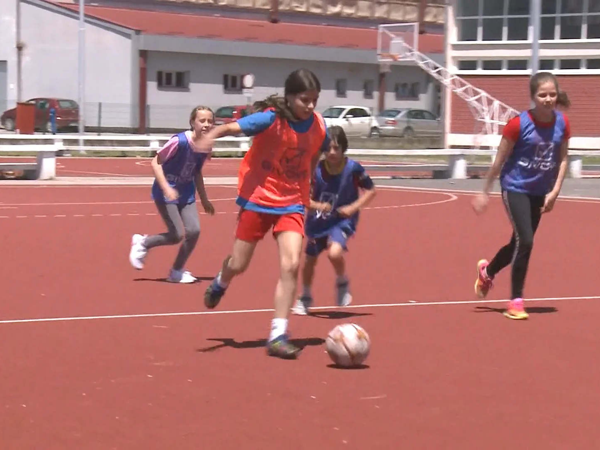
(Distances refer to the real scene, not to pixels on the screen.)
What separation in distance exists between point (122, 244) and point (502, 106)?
35566 millimetres

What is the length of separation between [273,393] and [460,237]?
8.89 metres

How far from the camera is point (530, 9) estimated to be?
48418 millimetres

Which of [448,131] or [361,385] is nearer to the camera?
[361,385]

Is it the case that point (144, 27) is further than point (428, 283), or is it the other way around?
point (144, 27)

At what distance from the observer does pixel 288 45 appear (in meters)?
61.3

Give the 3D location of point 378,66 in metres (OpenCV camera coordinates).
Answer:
(4.28, -8.62, 66.29)

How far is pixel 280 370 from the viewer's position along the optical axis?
281 inches

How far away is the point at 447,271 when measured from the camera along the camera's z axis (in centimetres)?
1198

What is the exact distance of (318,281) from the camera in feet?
36.5

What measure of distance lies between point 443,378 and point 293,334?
1.65 meters

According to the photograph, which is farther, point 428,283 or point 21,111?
point 21,111

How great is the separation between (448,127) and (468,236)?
37.4 metres

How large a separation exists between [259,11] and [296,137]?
2387 inches

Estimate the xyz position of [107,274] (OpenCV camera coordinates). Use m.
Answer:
(-1.77, 0.46, 11.28)

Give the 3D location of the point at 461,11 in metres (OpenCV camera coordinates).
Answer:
(6.84, -9.05, 51.32)

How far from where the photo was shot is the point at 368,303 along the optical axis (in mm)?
9841

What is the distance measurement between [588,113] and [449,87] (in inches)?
222

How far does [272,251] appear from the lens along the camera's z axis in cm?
1368

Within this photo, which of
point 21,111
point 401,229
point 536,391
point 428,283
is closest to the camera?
point 536,391

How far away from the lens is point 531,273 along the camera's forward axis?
1186cm

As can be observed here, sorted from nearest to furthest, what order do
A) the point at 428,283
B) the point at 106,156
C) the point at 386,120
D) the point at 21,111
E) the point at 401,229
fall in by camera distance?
the point at 428,283, the point at 401,229, the point at 106,156, the point at 21,111, the point at 386,120

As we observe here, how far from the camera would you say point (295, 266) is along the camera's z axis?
24.4ft
